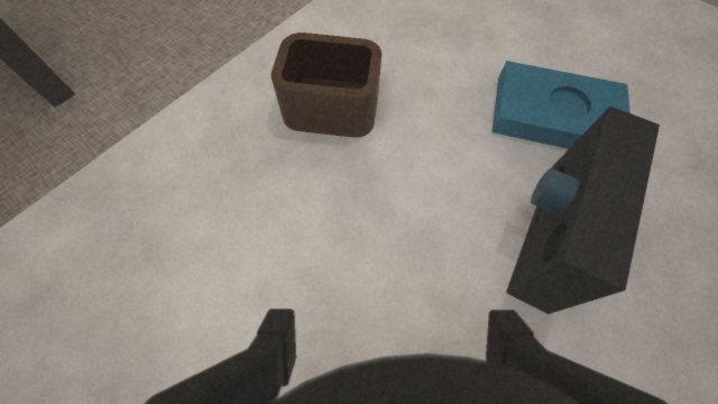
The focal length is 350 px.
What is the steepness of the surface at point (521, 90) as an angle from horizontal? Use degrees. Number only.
0

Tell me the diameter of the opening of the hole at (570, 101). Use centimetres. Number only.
3.5

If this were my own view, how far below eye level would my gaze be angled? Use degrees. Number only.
64

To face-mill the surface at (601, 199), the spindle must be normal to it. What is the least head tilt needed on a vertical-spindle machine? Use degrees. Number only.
0

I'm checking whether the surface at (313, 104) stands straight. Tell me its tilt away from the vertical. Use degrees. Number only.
0

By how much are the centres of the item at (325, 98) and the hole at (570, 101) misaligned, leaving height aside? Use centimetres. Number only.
20.9

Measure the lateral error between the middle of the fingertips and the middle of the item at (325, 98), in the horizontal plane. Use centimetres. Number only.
21.1

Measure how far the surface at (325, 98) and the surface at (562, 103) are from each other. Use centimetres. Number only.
20.9

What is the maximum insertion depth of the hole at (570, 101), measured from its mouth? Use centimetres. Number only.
0.6

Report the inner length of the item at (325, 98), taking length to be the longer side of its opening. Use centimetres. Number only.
6.7

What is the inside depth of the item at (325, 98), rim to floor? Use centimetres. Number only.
4.2

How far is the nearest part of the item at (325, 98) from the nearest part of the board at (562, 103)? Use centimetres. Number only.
10.5

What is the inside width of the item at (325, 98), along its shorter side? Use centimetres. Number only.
4.8

